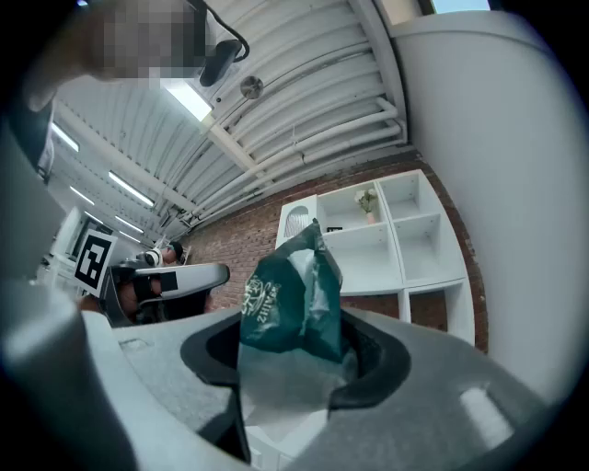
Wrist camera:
Tell me the distance from the viewpoint to the surface at (220, 184). Roughly is fine. Use a full sentence. -> The surface at (220, 184) lies at roughly 2.4 metres from the camera.
The surface at (295, 124) vs the surface at (201, 191): is the first one nearer the camera? -> Yes
distance from camera to the surface at (190, 184)? Roughly is fine. Use a full sentence. -> The depth at the surface at (190, 184) is 2.4 metres.
Please compute the straight-line distance between the surface at (381, 235) and the surface at (220, 184). Roughly is fine. Use a full sentence. -> In the real scene, the surface at (381, 235) and the surface at (220, 184) are separated by 2.7 metres, point to point.
Please estimate how far the surface at (190, 184) lies from the surface at (201, 191). Roughly is fine. Use a full sentence. -> The surface at (190, 184) and the surface at (201, 191) are 0.3 metres apart.
Relative to the surface at (381, 235), how far back does the surface at (354, 174) sit? Roughly is fine. Use a full sentence. -> The surface at (354, 174) is farther from the camera than the surface at (381, 235) by 0.6 metres.
Can you tell how far the surface at (240, 224) is from the camera? Roughly is fine. Use a full sentence. -> As far as I can tell, the surface at (240, 224) is 2.1 metres from the camera.
Please compute the straight-line distance between the surface at (295, 124) and the surface at (354, 174). Roughly is fine. Use a full sentence. -> The vector from the surface at (295, 124) to the surface at (354, 174) has a length of 0.9 metres.
